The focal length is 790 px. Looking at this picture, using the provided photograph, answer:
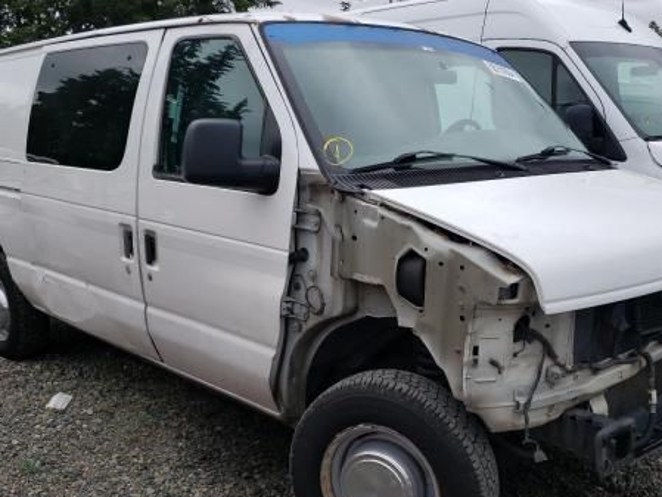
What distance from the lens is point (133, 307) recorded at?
4038mm

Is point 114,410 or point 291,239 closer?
point 291,239

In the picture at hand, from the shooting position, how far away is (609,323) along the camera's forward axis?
277cm

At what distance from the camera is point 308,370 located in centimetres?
325

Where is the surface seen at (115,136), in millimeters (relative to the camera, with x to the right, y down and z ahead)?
(-1093, -569, 4102)

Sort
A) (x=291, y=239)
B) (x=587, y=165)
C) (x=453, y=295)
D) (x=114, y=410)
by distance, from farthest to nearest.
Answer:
(x=114, y=410), (x=587, y=165), (x=291, y=239), (x=453, y=295)

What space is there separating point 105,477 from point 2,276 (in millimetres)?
2154

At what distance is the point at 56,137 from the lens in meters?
4.64

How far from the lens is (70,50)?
469cm

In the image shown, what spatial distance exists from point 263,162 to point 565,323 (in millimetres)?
1291

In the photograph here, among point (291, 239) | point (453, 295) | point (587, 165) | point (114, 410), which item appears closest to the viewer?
point (453, 295)

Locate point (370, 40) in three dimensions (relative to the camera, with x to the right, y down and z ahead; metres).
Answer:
(0.19, -0.96, 3.68)

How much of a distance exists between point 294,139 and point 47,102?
2.29 meters

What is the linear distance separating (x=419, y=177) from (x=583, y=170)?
1011 millimetres

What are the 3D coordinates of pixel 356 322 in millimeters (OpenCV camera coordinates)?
(100, 292, 3108)

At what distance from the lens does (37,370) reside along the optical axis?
5.46 metres

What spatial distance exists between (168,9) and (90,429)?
2885 cm

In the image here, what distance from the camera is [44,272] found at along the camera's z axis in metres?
4.83

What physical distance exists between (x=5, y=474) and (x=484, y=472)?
2.54 meters

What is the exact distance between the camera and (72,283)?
4.55 meters

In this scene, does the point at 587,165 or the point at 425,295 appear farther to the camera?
the point at 587,165

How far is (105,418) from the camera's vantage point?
4629 millimetres
